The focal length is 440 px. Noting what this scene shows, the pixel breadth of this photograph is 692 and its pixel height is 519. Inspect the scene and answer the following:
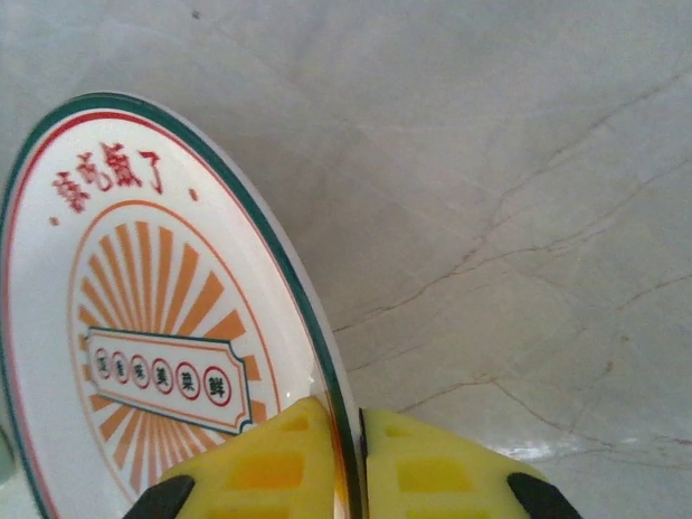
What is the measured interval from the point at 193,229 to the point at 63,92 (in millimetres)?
80

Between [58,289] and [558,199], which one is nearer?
[558,199]

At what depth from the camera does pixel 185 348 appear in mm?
128

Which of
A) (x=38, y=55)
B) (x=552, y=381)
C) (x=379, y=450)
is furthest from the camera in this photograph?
(x=38, y=55)

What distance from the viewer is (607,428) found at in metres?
0.091

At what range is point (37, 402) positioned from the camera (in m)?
0.173

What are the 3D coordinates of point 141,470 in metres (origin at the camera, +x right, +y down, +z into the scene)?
(-0.072, 0.074, 0.153)

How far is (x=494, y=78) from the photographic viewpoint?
0.087m

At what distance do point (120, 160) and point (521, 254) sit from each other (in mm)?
106

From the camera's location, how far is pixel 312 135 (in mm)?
108

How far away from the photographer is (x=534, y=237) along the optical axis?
0.295ft

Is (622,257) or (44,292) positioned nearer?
(622,257)

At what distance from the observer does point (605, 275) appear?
85 mm

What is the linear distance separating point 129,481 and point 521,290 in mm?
153

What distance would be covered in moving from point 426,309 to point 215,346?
0.060m

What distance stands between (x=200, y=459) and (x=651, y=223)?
0.290ft

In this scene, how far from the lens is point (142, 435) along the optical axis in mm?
148

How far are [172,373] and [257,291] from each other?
0.159 feet

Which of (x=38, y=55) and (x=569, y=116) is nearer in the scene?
(x=569, y=116)

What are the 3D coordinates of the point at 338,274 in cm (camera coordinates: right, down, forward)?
(-0.2, 0.4, 11.3)

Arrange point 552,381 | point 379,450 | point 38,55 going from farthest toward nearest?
point 38,55 → point 552,381 → point 379,450

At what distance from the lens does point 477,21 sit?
0.086 meters

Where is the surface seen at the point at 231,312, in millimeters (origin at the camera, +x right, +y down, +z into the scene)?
(-30, 14, 115)
